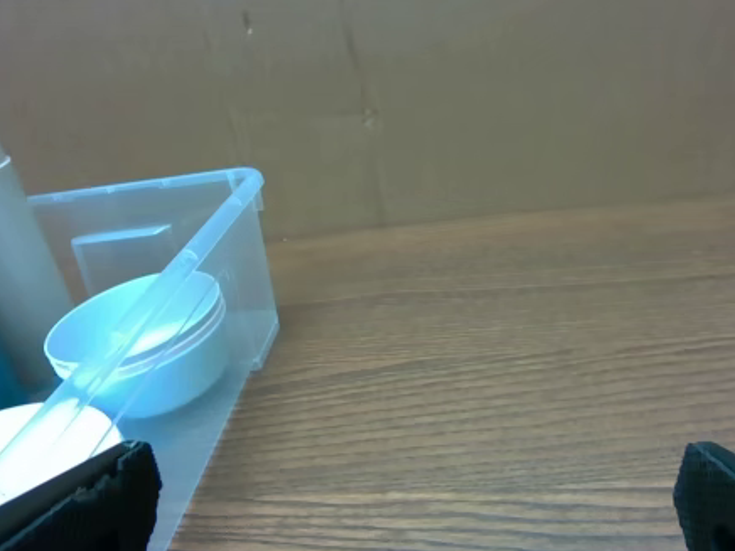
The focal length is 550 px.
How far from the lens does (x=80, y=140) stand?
0.642 metres

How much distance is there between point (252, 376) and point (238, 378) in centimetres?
2.6

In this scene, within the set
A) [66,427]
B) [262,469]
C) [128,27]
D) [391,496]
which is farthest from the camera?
[128,27]

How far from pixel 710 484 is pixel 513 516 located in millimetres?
224

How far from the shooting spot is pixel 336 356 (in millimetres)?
440

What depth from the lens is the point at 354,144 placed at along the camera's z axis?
596 mm

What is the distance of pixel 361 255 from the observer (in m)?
0.588

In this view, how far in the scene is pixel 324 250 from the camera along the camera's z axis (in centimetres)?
61.8

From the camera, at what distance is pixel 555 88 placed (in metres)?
0.534

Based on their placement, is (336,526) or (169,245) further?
(169,245)

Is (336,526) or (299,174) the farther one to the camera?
(299,174)

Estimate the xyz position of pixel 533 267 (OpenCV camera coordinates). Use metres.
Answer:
(0.155, -0.008, 0.499)

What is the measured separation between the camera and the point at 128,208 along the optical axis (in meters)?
0.478

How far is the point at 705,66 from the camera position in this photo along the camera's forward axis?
19.79 inches

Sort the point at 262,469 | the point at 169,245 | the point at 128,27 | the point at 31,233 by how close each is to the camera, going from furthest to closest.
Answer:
1. the point at 128,27
2. the point at 169,245
3. the point at 31,233
4. the point at 262,469

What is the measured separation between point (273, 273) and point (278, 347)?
14.2 centimetres

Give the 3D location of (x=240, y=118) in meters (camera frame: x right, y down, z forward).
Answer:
(-0.136, -0.169, 0.600)

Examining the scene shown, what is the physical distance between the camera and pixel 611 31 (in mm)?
501

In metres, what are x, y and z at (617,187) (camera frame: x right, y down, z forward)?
(0.273, -0.096, 0.575)

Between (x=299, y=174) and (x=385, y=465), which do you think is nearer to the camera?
(x=385, y=465)

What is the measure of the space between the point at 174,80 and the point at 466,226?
1.139 feet

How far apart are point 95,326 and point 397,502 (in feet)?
0.855

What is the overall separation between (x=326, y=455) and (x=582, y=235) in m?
0.342
